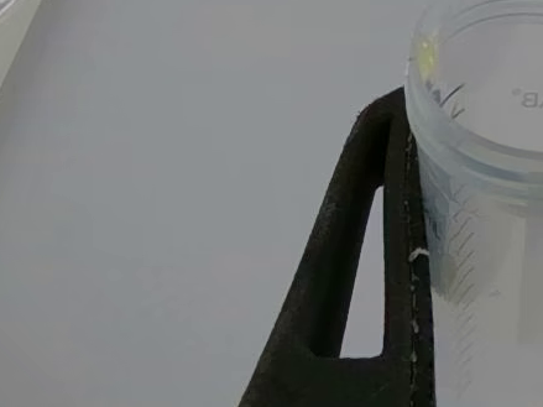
How far are the point at (510,256) and the tube seen at (542,183) from each other in cm? Tell me briefly. Approximately 1.9 cm.
How far back from the point at (308,311) is the point at (99,181) along the optical axis in cm? Answer in a sentence. I'd say 22.8 cm.
Estimate the camera's range to the tube seen at (542,183). [cm] Answer in a sentence. It's roughly 12.2 cm from the lens.
Say which is more distant from the camera: the point at (369,136) or the point at (58,137). Tell me briefly. The point at (58,137), by depth.
Give the depth of the point at (374,72) relative to the camera. [cm] Answer in a sentence. The depth is 35.1 cm.
